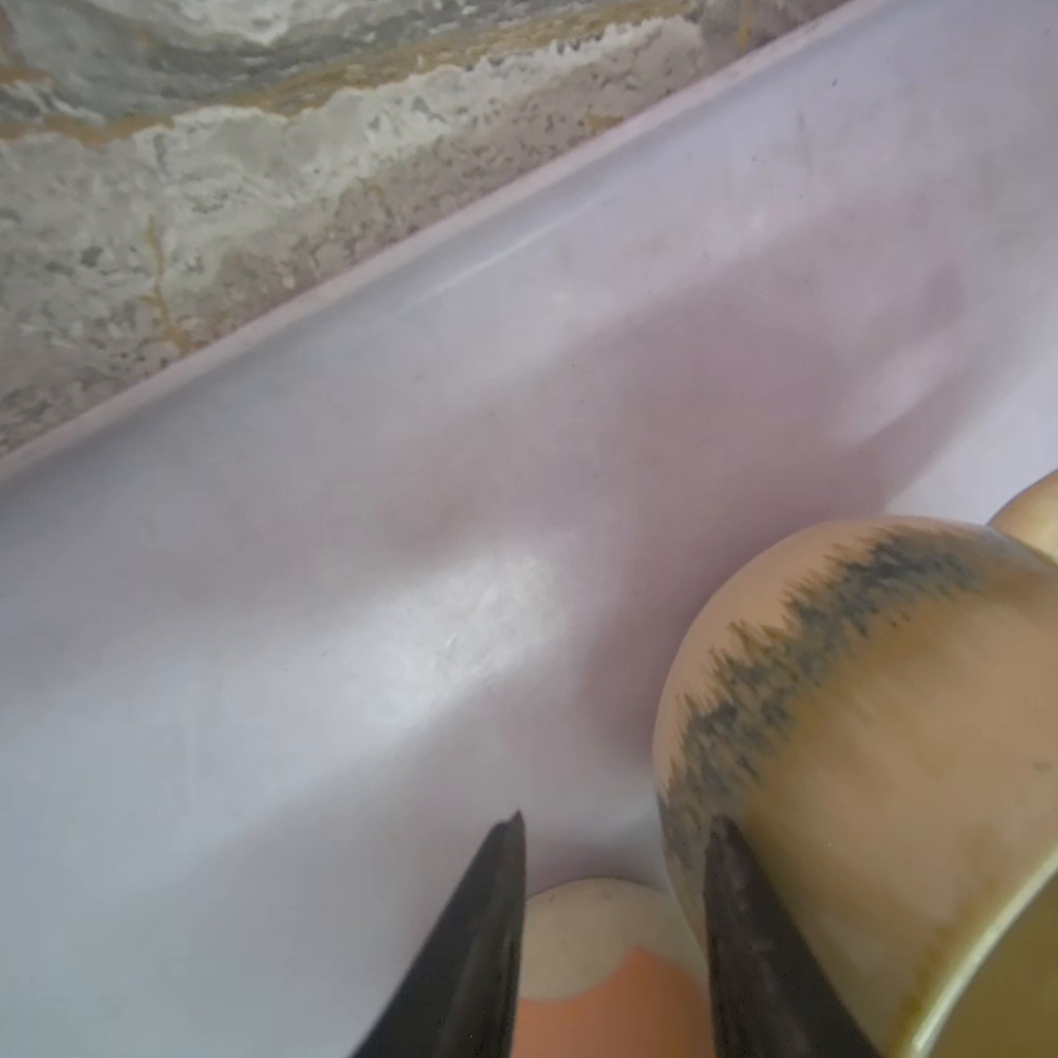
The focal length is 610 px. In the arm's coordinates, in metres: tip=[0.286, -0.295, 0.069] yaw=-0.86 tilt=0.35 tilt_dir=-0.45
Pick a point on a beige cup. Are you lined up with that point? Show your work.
Beige cup: at (1013, 787)
Where the gripper would land: (534, 659)
Offset right in the picture: about 0.041 m
Offset up in the picture: about 0.024 m, after correcting for the viewing angle (in raw pixels, the point is below the landing spot)
Picture right, in the arm's axes = (cos(yaw), sin(yaw)) = (cos(-0.86), sin(-0.86)) = (0.652, -0.758)
Picture up, in the arm's axes = (-sin(yaw), cos(yaw)) = (0.758, 0.652)
Move = offset right * picture right + offset up * picture up = 0.041 * (0.652, -0.758) + 0.024 * (0.758, 0.652) = (0.045, -0.015) m
Goal = tip + move = (0.286, -0.295) + (0.045, -0.015) = (0.331, -0.310) m
Length of the move = sqrt(0.045^2 + (-0.015)^2) = 0.047 m
Lined up (within 0.02 m)? 0.047 >= 0.02, so no
